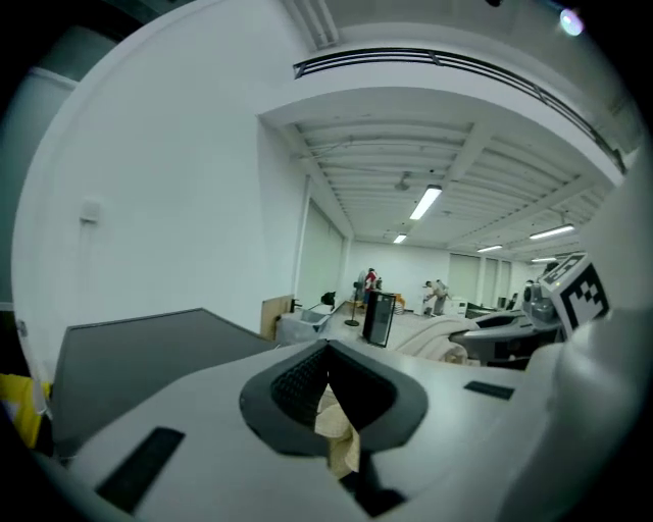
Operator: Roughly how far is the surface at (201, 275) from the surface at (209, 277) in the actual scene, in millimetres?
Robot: Close to 67 millimetres.
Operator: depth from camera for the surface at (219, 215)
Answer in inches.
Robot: 36.4 inches.
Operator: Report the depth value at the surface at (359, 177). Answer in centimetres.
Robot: It's 235.3 centimetres away.
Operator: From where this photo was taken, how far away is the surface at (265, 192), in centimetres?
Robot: 134.5 centimetres, roughly.
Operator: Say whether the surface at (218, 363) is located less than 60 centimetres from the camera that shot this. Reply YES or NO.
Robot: YES
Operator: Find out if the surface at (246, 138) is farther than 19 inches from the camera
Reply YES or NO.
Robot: YES
